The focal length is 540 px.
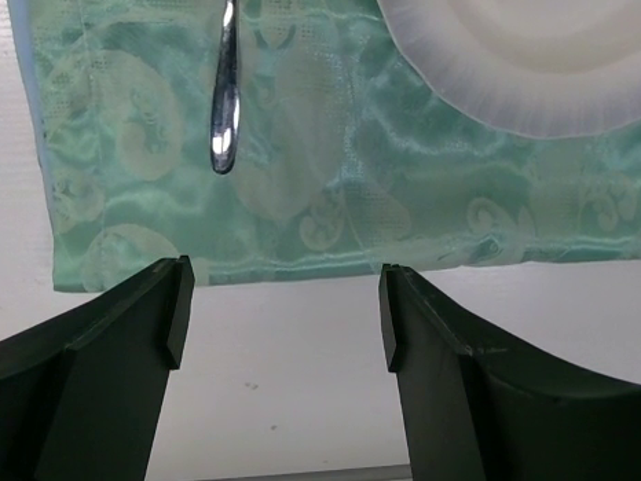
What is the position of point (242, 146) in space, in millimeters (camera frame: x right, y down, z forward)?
(-43, -52, 295)

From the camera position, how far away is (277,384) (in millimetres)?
373

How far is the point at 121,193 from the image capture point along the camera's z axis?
0.295 m

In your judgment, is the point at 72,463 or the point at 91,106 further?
the point at 91,106

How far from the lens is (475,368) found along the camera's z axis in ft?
0.258

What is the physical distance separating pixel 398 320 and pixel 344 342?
23.6 cm

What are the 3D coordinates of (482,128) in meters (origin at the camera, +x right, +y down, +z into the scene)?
(0.092, -0.064, 0.308)

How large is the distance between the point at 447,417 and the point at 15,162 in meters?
0.282

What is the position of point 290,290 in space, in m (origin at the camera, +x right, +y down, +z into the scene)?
(-0.019, 0.031, 0.343)

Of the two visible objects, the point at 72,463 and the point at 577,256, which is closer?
the point at 72,463

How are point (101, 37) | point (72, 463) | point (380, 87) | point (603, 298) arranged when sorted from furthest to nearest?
point (603, 298), point (380, 87), point (101, 37), point (72, 463)

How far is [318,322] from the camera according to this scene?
35.5cm

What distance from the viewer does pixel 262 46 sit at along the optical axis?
0.896ft

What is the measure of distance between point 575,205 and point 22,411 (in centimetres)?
32.9

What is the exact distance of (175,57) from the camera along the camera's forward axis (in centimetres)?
26.9

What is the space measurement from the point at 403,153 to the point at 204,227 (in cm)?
12.1

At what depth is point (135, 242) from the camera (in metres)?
0.304

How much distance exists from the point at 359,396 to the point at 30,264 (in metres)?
0.232

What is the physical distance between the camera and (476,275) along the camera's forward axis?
35.4cm

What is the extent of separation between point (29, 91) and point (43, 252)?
9.4 cm

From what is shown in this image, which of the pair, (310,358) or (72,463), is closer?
(72,463)

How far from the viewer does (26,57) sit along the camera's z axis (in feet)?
0.863

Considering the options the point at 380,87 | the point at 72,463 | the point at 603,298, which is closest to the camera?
the point at 72,463
